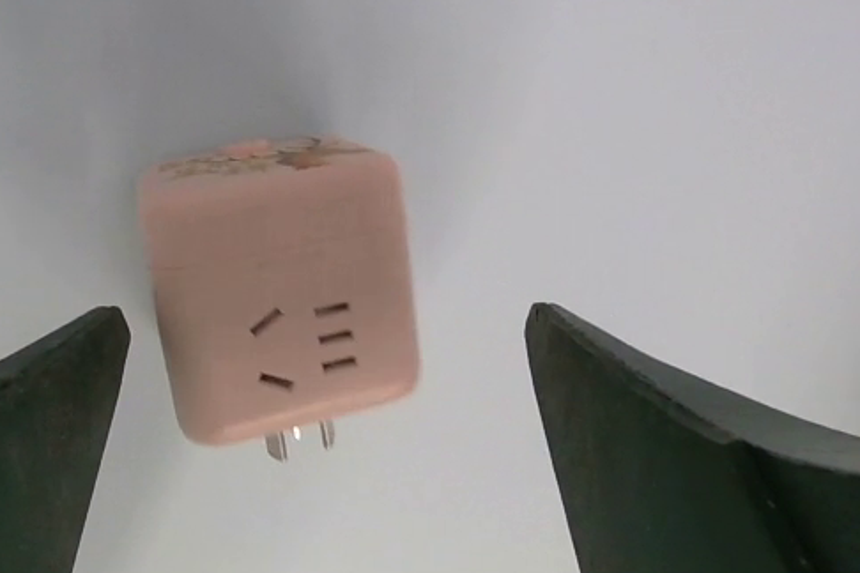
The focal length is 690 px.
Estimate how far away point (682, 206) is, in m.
0.24
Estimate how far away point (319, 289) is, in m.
0.14
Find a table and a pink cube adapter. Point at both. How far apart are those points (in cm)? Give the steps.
Table: at (613, 20), depth ~ 21.4 cm
Pink cube adapter: at (280, 294), depth ~ 13.3 cm
Difference in the image plane ~ 12.5 cm
Depth difference = 21.4 - 13.3 = 8.1 cm
Straight-line distance = sqrt(difference in the image plane**2 + depth difference**2) = sqrt(12.5**2 + 8.1**2) = 14.9 cm
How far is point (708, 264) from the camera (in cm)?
24.6
